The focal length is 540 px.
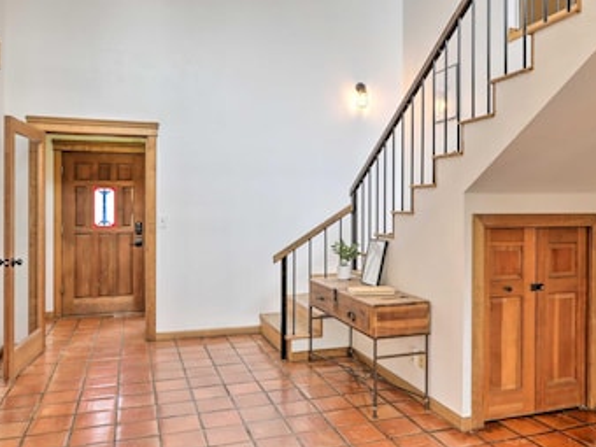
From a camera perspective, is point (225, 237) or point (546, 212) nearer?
point (546, 212)

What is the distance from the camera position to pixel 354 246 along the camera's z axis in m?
4.81

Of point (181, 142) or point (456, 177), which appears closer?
point (456, 177)

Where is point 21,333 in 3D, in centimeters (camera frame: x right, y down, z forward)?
(-237, 94, 484)

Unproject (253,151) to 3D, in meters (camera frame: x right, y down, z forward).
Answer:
(-0.47, -0.78, 5.84)

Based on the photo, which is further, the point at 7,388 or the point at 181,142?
the point at 181,142

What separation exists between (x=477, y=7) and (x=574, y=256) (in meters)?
2.58

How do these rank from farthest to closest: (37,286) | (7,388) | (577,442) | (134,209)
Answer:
(134,209), (37,286), (7,388), (577,442)

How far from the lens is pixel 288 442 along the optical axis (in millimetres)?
3195

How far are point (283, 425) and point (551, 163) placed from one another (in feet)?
7.41

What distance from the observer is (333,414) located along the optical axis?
3.60 metres

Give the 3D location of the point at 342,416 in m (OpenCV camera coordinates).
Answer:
(0.30, 1.25, 3.56)

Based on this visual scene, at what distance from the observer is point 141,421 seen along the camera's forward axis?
3557mm

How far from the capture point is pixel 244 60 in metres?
5.79

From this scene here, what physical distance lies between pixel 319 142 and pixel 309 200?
0.66m

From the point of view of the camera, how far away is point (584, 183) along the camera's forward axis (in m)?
3.40

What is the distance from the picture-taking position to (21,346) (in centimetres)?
465

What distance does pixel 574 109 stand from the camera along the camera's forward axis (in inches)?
101

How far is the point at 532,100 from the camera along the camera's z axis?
2.57 meters

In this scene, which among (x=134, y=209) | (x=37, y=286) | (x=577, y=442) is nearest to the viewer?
(x=577, y=442)

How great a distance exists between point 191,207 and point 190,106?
3.47 feet

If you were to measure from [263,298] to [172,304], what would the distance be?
0.95 metres

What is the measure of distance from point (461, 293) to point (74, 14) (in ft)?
14.8
